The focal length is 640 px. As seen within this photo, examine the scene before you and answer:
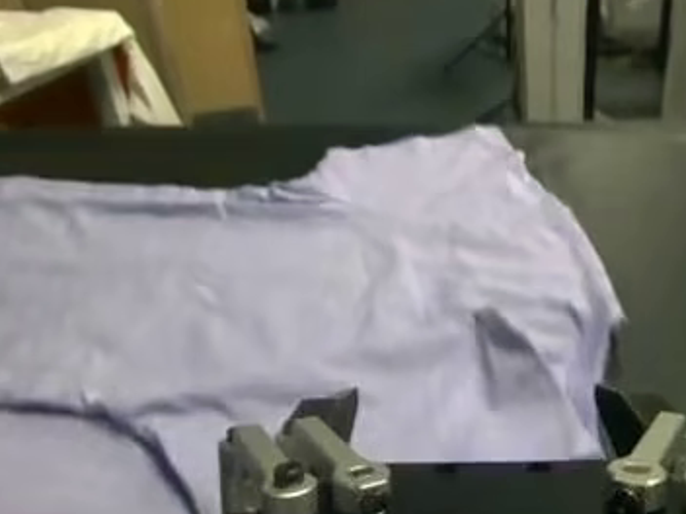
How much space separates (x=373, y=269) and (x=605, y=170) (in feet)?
0.674

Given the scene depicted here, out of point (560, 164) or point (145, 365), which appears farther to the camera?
point (560, 164)

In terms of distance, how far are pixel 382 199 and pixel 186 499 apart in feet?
0.849

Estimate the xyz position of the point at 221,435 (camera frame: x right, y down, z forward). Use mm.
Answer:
(-53, 80, 302)

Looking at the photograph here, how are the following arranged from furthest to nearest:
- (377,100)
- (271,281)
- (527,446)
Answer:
(377,100) > (271,281) > (527,446)

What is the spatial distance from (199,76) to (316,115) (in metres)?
0.590

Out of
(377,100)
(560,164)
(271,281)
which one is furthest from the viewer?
(377,100)

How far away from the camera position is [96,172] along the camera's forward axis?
587mm

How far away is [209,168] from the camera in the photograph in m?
0.564

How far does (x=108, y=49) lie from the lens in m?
1.276

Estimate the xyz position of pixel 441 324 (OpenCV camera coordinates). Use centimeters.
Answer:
(5.4, 3.6, 34.4)

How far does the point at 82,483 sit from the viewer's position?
292 millimetres

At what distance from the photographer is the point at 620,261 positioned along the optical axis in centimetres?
36.6

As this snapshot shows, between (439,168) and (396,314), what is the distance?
184 mm

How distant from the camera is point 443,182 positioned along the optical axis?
484 millimetres

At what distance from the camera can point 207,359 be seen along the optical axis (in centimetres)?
35.1

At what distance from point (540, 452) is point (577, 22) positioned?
1070 mm

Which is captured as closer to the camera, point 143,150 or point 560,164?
point 560,164

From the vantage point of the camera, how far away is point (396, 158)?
1.727 feet

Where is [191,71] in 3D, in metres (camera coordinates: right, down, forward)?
(-0.545, -0.690, 2.485)

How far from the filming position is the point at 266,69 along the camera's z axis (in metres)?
3.654

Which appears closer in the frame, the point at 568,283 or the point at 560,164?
the point at 568,283

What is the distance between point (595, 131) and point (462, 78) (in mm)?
2750
